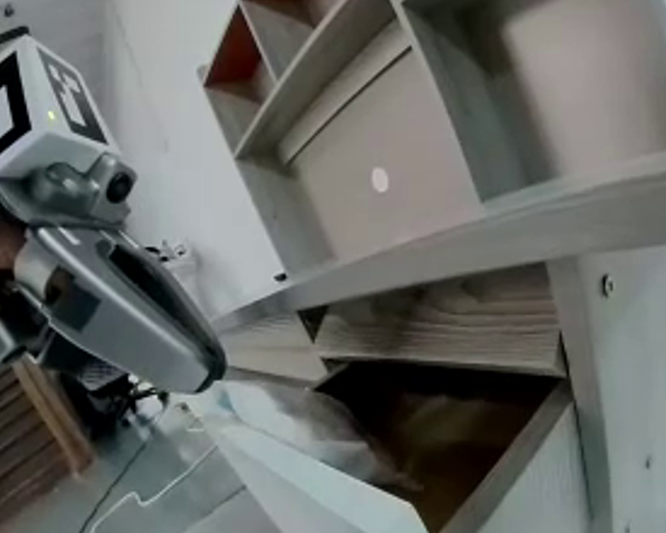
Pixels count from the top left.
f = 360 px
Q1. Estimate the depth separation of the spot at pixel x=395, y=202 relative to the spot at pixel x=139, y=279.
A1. roughly 53.6 centimeters

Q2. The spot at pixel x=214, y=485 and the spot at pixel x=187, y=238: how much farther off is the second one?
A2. roughly 125.7 centimeters

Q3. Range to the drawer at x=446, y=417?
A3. roughly 23.3 centimeters

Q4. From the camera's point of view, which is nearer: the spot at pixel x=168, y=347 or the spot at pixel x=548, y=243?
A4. the spot at pixel x=548, y=243

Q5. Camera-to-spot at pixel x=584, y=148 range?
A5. roughly 41.5 centimeters

